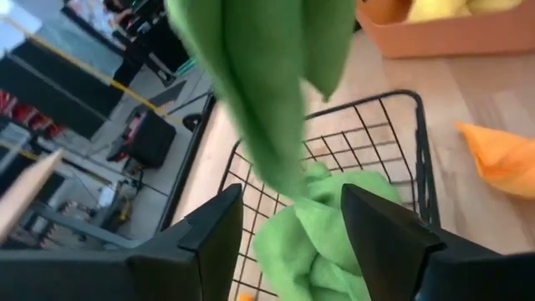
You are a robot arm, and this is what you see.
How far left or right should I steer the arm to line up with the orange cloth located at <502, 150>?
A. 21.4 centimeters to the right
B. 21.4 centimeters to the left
A.

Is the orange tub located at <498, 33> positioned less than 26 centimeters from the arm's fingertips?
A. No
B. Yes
A.

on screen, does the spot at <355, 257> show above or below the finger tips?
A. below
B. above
A.

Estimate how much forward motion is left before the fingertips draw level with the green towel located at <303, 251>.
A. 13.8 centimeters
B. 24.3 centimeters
A.

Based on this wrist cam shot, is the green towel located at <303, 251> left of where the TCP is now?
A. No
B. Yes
A.

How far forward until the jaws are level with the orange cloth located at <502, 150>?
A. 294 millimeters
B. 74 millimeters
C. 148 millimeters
C.

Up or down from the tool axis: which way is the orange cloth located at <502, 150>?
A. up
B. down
B.

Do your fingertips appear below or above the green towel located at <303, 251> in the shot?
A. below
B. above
B.

